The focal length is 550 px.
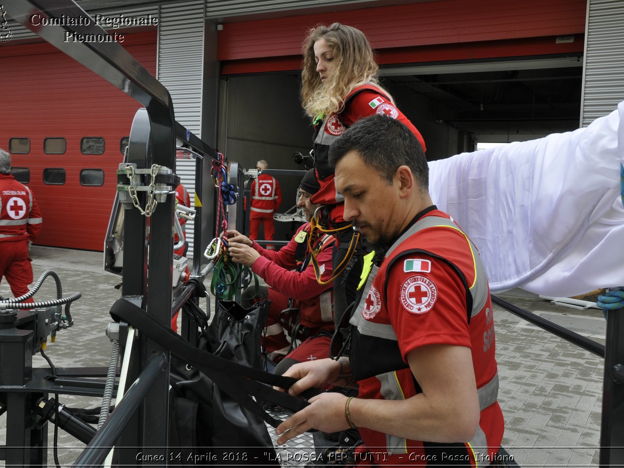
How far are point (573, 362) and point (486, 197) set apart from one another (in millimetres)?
4035

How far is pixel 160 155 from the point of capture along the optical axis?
163 cm

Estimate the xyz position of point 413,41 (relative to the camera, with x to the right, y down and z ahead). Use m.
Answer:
(1.69, -3.21, 9.04)

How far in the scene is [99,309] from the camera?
7.31 metres

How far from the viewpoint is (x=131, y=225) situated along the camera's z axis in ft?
5.08

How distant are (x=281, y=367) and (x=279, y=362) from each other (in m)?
0.12

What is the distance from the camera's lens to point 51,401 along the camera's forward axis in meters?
2.14

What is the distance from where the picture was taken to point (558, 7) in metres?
7.89

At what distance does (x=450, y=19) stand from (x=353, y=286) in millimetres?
7296

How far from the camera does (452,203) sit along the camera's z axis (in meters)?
2.84

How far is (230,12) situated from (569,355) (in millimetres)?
8344

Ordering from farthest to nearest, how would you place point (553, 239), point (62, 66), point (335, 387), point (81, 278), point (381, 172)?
point (62, 66) → point (81, 278) → point (335, 387) → point (553, 239) → point (381, 172)

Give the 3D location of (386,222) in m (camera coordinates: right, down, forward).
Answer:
(0.22, -0.03, 1.58)

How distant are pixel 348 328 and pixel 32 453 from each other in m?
1.33

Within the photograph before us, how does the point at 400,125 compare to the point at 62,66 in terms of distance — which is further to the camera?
the point at 62,66

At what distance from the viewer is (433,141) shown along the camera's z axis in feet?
71.2

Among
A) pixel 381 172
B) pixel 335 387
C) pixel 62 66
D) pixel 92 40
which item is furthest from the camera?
pixel 62 66

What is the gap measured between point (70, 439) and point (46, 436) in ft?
5.11

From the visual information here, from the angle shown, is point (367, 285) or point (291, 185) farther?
point (291, 185)

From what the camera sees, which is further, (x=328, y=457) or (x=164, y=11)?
(x=164, y=11)

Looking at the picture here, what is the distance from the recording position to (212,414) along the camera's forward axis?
202 cm

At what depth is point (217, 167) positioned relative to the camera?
3.08 meters

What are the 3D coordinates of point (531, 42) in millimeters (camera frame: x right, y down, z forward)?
(3376, -2935, 8310)
